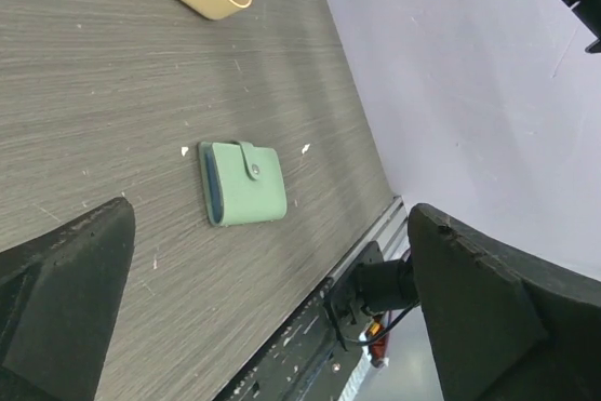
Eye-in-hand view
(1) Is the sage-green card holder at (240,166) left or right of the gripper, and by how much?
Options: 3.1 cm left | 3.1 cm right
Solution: 3.1 cm left
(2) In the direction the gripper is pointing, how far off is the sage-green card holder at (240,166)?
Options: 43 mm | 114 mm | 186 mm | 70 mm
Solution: 186 mm
